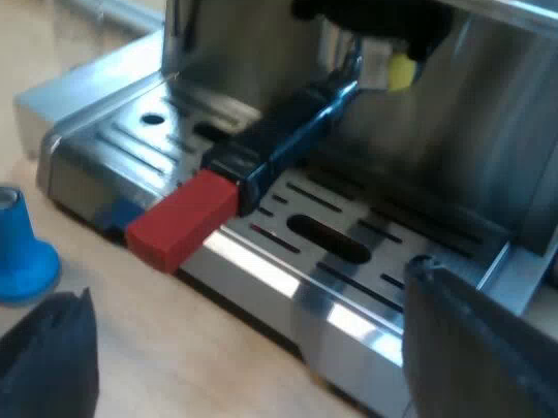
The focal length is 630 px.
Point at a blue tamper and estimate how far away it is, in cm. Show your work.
Position in the image: (19, 268)
Endpoints: (18, 189), (18, 302)
Span in the image = 302 − 189 = 113 px
Actual span ≈ 7.3 cm
Distance = focal length × actual span / span in the image = 630 × 7.3 / 113 = 40.7 cm
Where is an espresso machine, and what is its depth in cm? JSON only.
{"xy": [411, 28], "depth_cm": 29.6}
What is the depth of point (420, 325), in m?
0.108
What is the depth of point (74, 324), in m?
0.104
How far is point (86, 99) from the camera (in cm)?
48.6
